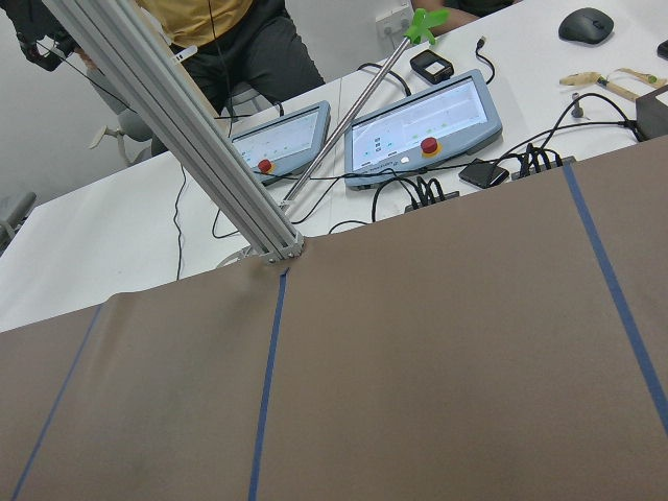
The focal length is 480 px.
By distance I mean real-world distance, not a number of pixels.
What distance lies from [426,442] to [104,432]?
45.9 centimetres

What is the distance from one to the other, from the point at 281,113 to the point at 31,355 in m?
0.78

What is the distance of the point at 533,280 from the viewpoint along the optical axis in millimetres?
521

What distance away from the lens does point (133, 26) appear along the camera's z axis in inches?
18.96

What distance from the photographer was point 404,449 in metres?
0.47

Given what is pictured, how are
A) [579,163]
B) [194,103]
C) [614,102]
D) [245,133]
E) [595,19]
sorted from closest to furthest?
1. [194,103]
2. [579,163]
3. [614,102]
4. [595,19]
5. [245,133]

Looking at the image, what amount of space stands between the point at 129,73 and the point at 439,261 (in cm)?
40.9

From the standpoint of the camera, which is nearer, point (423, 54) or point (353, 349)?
point (353, 349)

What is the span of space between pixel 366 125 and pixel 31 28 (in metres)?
0.81

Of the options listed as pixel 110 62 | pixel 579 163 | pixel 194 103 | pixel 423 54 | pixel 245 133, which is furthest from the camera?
pixel 245 133

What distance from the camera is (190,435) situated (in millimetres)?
596

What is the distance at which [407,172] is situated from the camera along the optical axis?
2.810ft

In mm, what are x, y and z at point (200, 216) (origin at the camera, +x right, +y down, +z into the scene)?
(-316, -76, 1135)

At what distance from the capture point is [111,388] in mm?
719

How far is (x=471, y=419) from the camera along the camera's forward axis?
1.505 ft

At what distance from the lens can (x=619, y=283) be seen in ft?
1.57

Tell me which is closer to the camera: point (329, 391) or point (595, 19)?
point (329, 391)

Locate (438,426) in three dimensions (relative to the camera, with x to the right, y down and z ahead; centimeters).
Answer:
(10.1, 17.2, 46.8)

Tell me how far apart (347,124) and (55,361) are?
0.70m

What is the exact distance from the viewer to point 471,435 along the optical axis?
44.9cm

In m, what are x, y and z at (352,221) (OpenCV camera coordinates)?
(0.031, -0.049, 0.870)

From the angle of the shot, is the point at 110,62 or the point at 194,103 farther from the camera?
the point at 194,103

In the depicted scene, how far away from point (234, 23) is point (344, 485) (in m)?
1.42
